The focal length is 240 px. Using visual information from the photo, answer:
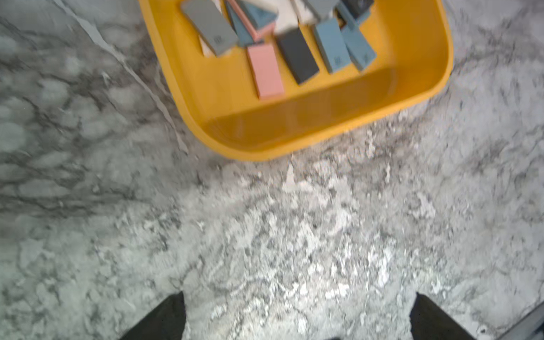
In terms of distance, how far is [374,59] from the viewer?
0.251 m

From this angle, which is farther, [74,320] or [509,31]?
[509,31]

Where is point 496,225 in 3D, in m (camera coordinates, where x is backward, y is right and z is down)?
(-0.279, 0.290, 0.066)

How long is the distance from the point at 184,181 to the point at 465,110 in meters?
0.334

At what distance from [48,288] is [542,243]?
0.551 metres

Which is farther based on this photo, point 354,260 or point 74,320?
point 354,260

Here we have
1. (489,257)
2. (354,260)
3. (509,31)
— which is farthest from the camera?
(509,31)

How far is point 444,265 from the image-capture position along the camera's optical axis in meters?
0.259

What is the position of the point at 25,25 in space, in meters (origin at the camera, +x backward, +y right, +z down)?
(-0.194, -0.181, -0.100)

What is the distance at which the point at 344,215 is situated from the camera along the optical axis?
0.236 metres

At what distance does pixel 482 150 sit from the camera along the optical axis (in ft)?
0.915

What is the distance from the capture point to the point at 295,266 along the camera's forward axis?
0.735 feet

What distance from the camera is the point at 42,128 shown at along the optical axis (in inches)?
7.57

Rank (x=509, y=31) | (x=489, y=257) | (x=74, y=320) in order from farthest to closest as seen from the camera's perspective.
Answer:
(x=509, y=31)
(x=489, y=257)
(x=74, y=320)

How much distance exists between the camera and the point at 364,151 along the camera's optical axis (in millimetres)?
245

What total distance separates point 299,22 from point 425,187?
0.217 metres

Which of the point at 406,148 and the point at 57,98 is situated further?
the point at 406,148

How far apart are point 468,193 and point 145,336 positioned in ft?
1.128

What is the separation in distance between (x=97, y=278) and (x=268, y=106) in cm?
18.9

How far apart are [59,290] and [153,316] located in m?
0.158

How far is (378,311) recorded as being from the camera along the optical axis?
0.239m

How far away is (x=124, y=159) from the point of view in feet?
0.661

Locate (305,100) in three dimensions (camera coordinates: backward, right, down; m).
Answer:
(-0.232, 0.034, -0.064)
